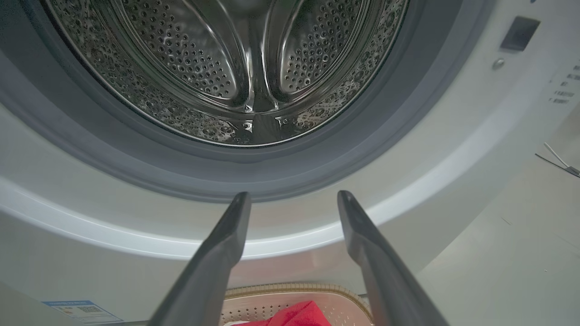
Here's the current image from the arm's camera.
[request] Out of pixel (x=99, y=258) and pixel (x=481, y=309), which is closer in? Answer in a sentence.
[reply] The closer one is pixel (x=99, y=258).
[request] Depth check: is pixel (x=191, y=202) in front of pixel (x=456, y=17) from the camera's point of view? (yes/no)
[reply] No
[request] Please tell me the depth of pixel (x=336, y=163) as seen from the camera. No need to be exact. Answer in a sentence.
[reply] Pixel (x=336, y=163) sits about 19 cm away.
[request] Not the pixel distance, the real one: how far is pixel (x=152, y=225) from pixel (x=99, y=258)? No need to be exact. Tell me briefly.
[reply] ~7 cm
